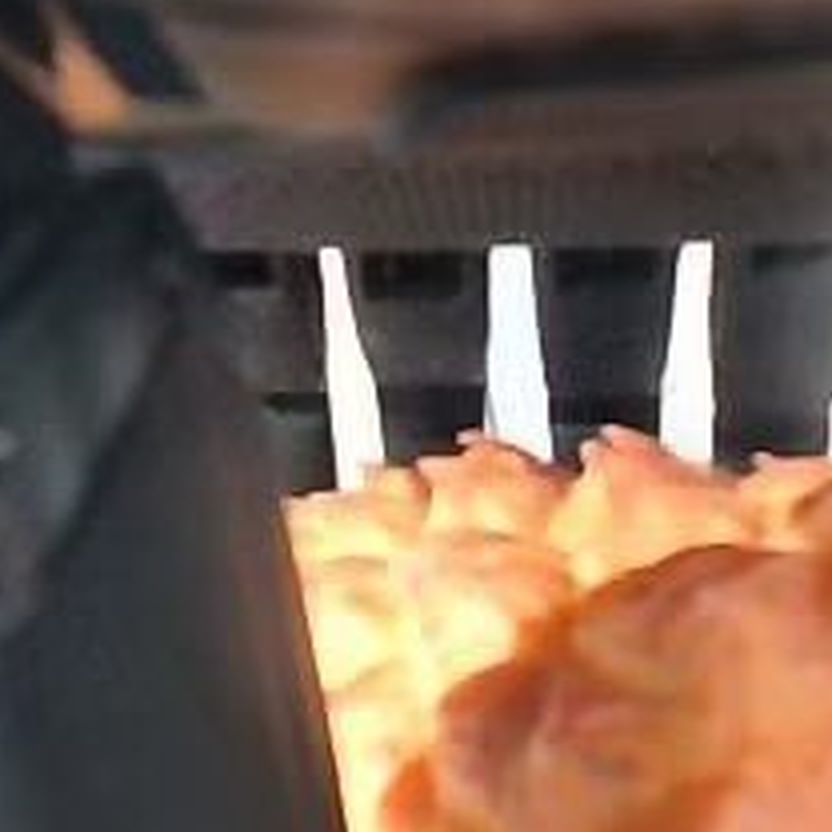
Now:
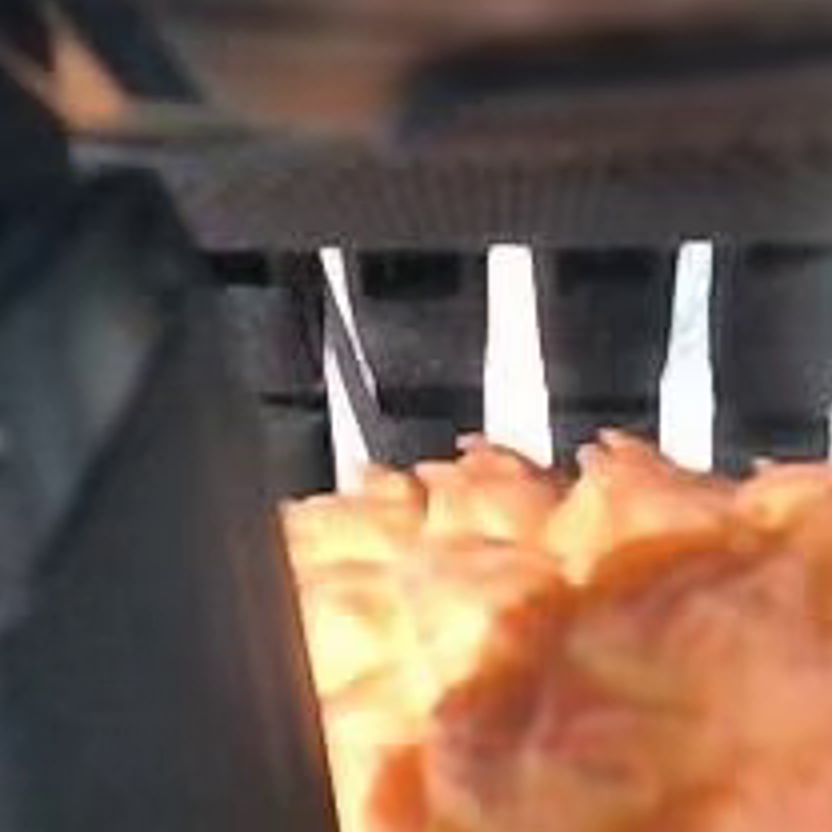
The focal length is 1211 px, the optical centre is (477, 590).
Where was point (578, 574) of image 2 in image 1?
moved
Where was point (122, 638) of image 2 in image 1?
on the gripper
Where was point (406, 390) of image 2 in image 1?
on the gripper
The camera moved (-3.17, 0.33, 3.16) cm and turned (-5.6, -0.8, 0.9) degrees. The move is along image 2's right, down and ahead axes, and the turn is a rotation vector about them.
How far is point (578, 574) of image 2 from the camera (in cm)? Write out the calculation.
Same point in image 1: it moved, so can't triangulate
Depth by eye ≈ 8.2 cm
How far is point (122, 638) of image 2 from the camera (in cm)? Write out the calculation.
Same point in image 1: it moves with the camera, so can't triangulate
Depth by eye ≈ 4.5 cm
